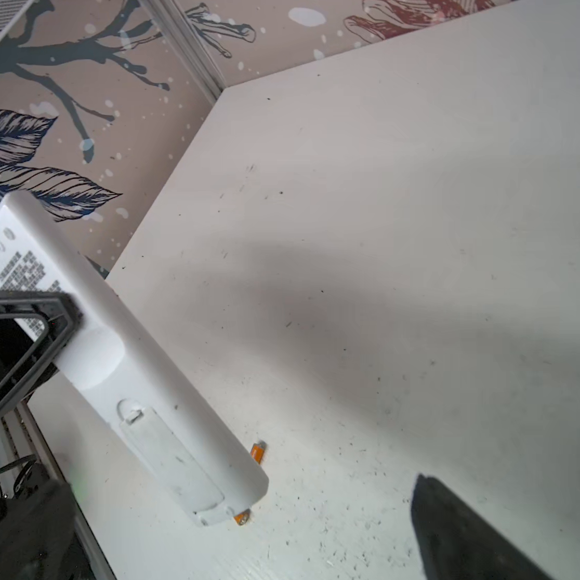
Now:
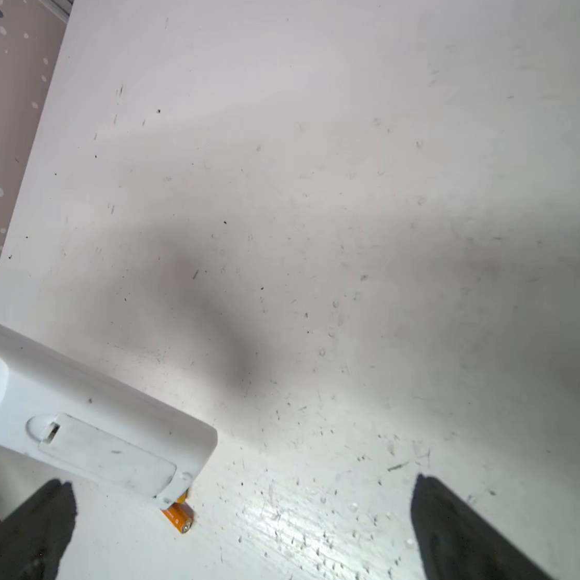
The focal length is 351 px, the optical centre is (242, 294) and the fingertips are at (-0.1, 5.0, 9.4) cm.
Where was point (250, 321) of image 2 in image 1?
[330, 372]
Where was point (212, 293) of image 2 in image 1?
[300, 342]
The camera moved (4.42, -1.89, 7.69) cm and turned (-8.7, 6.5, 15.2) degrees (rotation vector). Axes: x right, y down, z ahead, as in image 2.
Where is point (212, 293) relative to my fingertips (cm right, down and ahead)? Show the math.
Same point in image 1: (300, 342)
Lens distortion: small
Corrected for the turn = (300, 342) rotated by (8.7, -6.5, -15.2) degrees = (263, 277)
Disparity in x = 263 − 212 = 51 px
Pixels from centre = 263 − 242 = 21 px
Depth = (focal length × move right − pixels from centre × move ahead) / disparity = (351 × 4.42 − 21 × 7.69) / 51 = (1551.42 − 161.49) / 51 = 1389.93 / 51 = 27.3 cm
Right of the camera = (x − centre x) × depth / focal length = (212 − 242) × 27.3 / 351 = -2.3 cm
Down from the camera = (y − centre y) × depth / focal length = (293 − 294) × 27.3 / 351 = -0.1 cm
From the fingertips = (right, down, depth) − fingertips = (-2.3, -0.1, 27.3) − (-0.1, 5.0, 9.4) = (-2.2, -5.1, 17.9) cm
Would closing now pinch that exact spot? no
